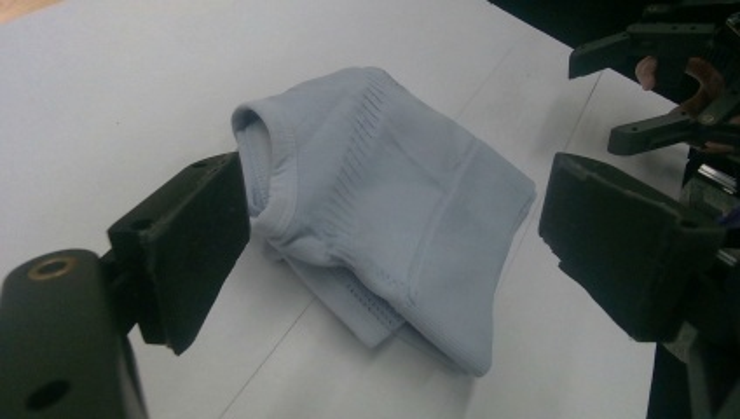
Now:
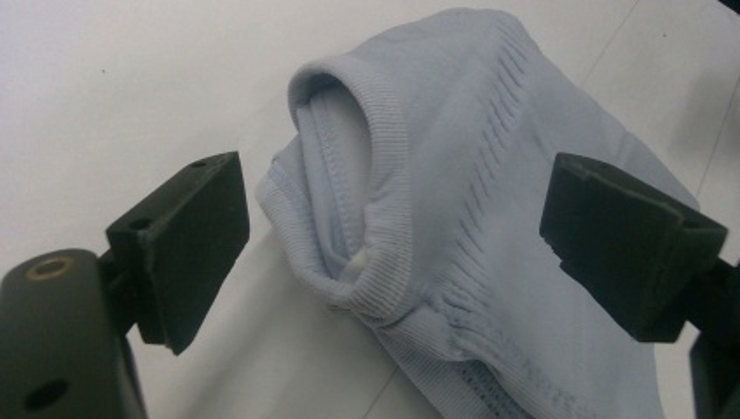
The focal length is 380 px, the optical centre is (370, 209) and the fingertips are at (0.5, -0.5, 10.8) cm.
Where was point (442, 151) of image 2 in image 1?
[320, 148]
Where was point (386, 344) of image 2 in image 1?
[296, 271]
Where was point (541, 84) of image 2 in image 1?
[396, 109]
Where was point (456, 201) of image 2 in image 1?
[331, 177]
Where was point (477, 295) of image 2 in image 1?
[344, 229]
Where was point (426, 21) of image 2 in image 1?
[324, 77]
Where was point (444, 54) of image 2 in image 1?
[324, 95]
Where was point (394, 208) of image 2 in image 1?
[287, 178]
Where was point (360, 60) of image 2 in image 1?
[270, 101]
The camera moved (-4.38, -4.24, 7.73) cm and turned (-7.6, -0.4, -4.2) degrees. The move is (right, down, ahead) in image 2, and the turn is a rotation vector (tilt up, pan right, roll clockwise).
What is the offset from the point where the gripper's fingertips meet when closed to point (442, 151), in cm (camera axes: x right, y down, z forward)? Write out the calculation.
Same point in image 1: (320, 148)
Lens distortion: small
Corrected for the turn = (320, 148) rotated by (7.6, 0.4, 4.2) degrees = (328, 91)
Shift in x = 328 - 442 = -114 px
Pixels from centre = 328 - 370 = -42 px
Depth = (focal length * move right - pixels from centre * move ahead) / shift = (380 * (-4.38) - (-42) * 7.73) / (-114) = (-1664.4 - (-324.66)) / (-114) = -1339.74 / (-114) = 11.8 cm
Right of the camera = (x - centre x) * depth / focal length = (442 - 370) * 11.8 / 380 = 2.2 cm
Down from the camera = (y - centre y) * depth / focal length = (151 - 209) * 11.8 / 380 = -1.8 cm
Offset = (right, down, depth) - fingertips = (2.2, -1.8, 11.8) - (0.5, -0.5, 10.8) = (1.7, -1.3, 1.0) cm
Would closing now pinch that exact spot? maybe
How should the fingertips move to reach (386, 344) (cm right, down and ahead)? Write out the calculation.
Same point in image 1: (296, 271)
Lens distortion: small
Corrected for the turn = (296, 271) rotated by (7.6, 0.4, 4.2) degrees = (297, 215)
Shift in y = 215 - 344 = -129 px
Pixels from centre = 215 - 209 = 6 px
Depth = (focal length * move down - pixels from centre * move ahead) / shift = (380 * (-4.24) - 6 * 7.73) / (-129) = (-1611.2 - 46.38) / (-129) = -1657.58 / (-129) = 12.8 cm
Right of the camera = (x - centre x) * depth / focal length = (386 - 370) * 12.8 / 380 = 0.5 cm
Down from the camera = (y - centre y) * depth / focal length = (344 - 209) * 12.8 / 380 = 4.5 cm
Offset = (right, down, depth) - fingertips = (0.5, 4.5, 12.8) - (0.5, -0.5, 10.8) = (0.0, 5.0, 2.0) cm
Would closing now pinch that exact spot? no
